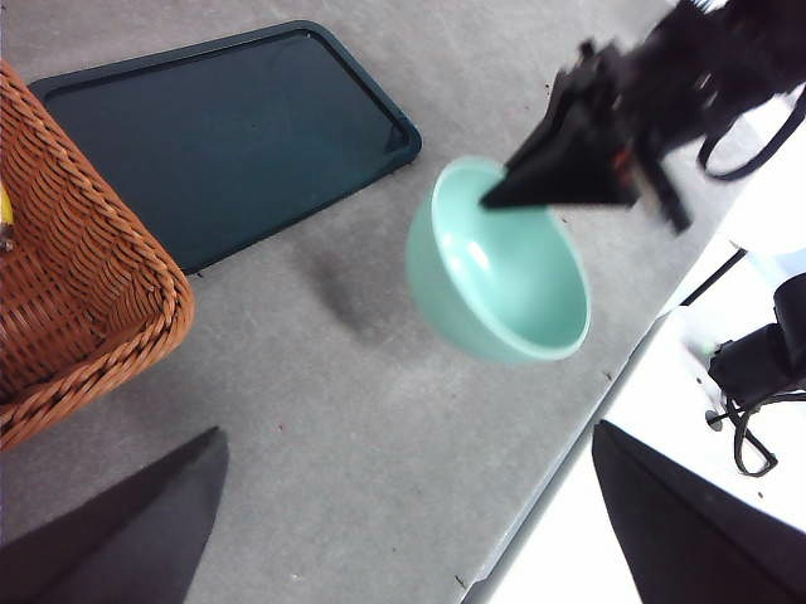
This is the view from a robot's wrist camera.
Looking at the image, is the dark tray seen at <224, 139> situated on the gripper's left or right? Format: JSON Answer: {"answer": "left"}
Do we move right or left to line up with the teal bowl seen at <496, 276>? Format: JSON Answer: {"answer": "right"}
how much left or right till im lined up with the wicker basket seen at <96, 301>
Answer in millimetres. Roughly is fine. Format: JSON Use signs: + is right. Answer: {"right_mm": -170}
